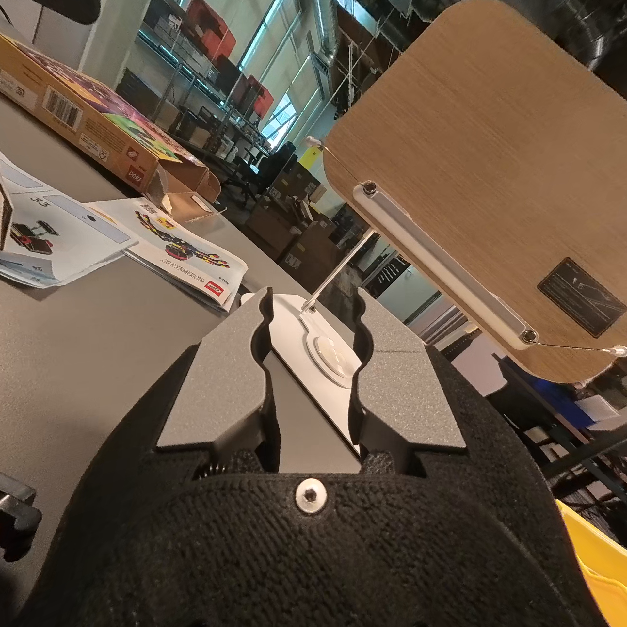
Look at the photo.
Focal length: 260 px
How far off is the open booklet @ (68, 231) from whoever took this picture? 17.8 centimeters.
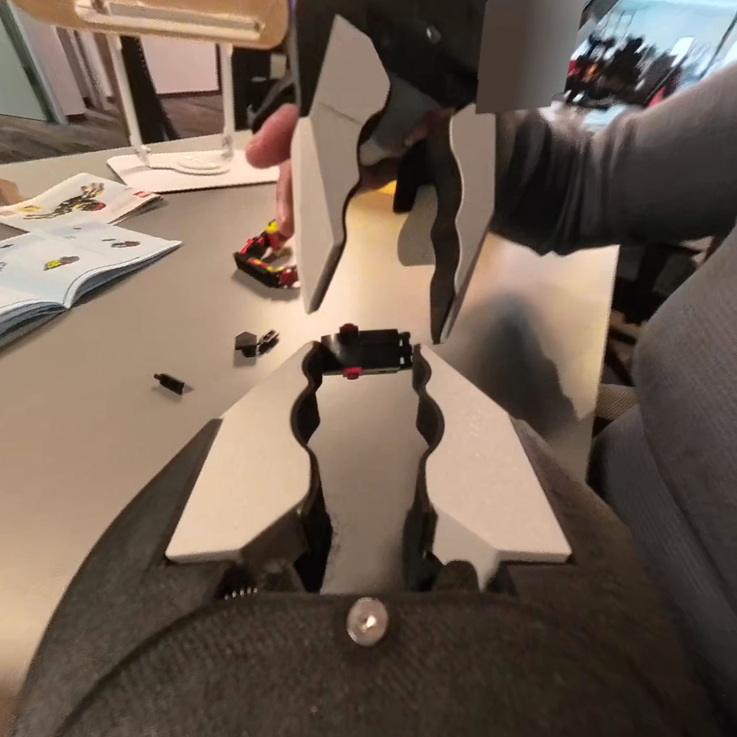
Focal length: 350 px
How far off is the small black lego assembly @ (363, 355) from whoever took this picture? 14.1 centimeters.
